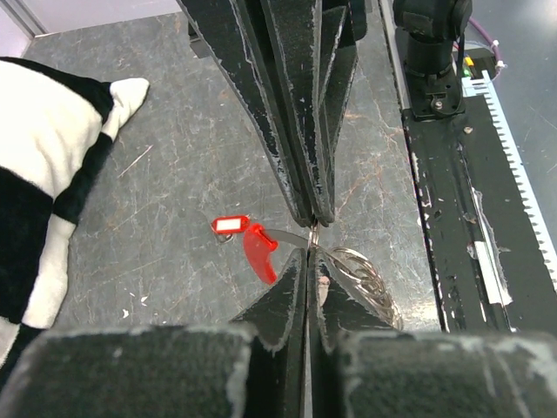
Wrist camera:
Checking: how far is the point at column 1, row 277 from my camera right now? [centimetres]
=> About 41.2 cm
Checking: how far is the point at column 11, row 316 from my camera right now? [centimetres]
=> About 41.6 cm
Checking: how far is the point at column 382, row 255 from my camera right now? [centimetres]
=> About 41.4 cm
